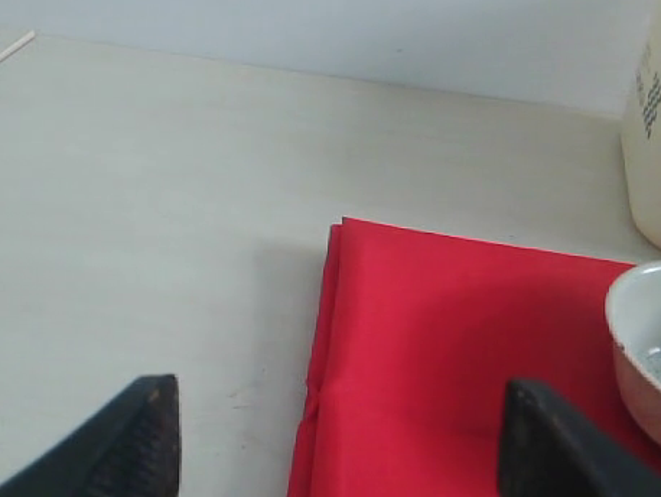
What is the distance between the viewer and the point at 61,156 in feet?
1.68

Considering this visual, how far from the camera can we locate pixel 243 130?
0.57 metres

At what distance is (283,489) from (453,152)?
33.8 cm

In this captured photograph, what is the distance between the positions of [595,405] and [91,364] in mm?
246

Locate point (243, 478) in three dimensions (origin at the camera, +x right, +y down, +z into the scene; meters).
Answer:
(-0.038, 0.099, 0.310)

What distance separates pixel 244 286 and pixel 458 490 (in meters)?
0.17

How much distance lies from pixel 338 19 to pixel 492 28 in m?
0.14

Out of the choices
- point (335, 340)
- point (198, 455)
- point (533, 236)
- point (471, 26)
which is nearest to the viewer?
point (198, 455)

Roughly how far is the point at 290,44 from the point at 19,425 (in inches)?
17.36

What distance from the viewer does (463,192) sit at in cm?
51.8

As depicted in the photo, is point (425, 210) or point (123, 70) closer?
point (425, 210)

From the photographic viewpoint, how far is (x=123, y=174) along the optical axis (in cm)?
50.0

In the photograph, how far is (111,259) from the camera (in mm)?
424

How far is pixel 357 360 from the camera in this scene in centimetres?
34.6

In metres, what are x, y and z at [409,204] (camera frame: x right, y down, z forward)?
(0.056, -0.031, 0.499)

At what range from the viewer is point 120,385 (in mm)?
347

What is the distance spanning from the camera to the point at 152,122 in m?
0.57

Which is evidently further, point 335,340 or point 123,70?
point 123,70

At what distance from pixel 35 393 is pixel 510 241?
0.30 meters

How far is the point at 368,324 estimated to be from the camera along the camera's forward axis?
14.37 inches

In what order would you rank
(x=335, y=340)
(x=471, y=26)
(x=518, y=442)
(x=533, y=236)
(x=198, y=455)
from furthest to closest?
(x=471, y=26), (x=533, y=236), (x=335, y=340), (x=198, y=455), (x=518, y=442)

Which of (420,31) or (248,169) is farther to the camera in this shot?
(420,31)

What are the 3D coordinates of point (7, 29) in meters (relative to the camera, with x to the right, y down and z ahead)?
(-0.309, -0.210, 0.689)
